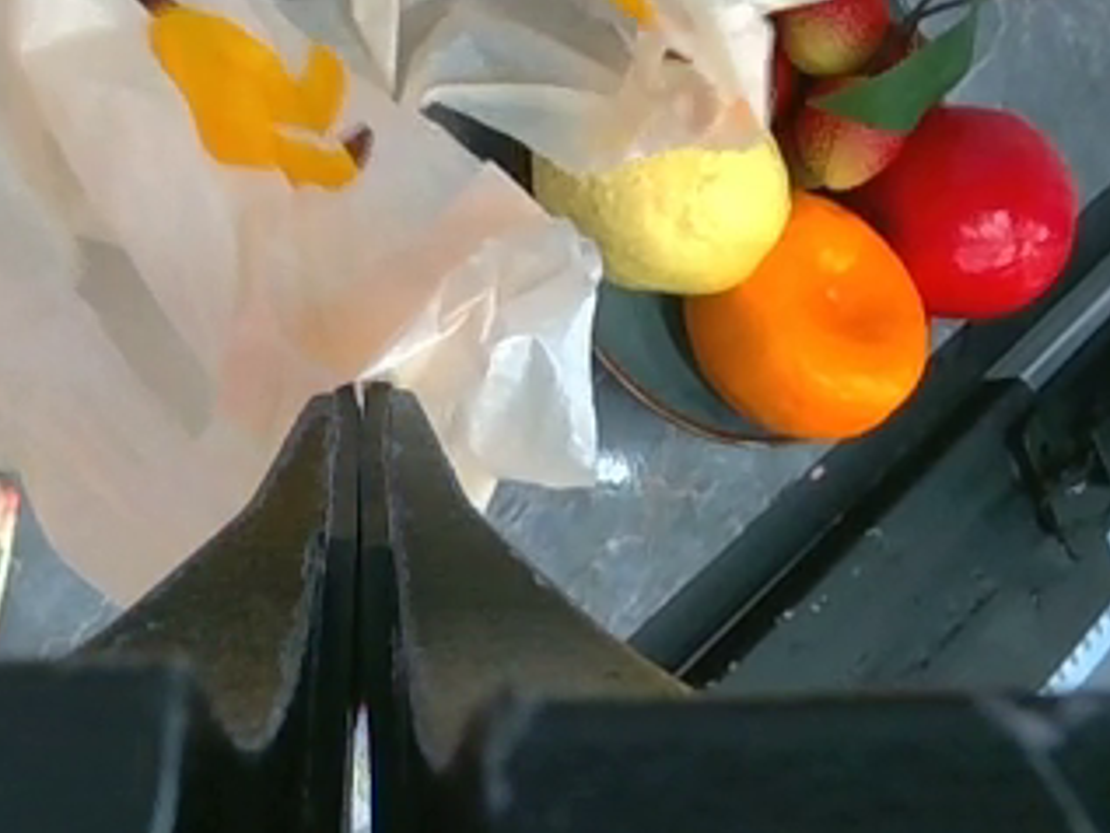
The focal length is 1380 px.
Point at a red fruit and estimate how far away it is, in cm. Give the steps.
Pixel: (975, 204)
Endpoints: (907, 144), (1048, 285)
Size in the image = √((1048 - 907)² + (285 - 144)²) = 199 px
Physical size ≈ 7.0 cm
Distance from the camera = focal length × physical size / size in the image = 1380 × 7.0 / 199 = 48.5 cm
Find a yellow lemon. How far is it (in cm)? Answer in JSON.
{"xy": [688, 222], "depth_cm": 40.1}
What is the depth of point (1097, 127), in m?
0.642
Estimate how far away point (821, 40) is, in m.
0.458
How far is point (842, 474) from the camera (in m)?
0.554
